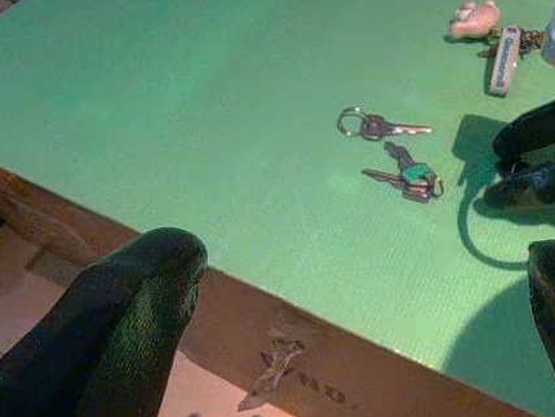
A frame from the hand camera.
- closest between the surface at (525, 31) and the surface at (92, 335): the surface at (92, 335)
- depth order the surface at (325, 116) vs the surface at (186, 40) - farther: the surface at (186, 40)
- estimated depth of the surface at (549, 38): 0.251m
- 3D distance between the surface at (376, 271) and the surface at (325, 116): 0.134m
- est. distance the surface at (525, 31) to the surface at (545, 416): 0.318m
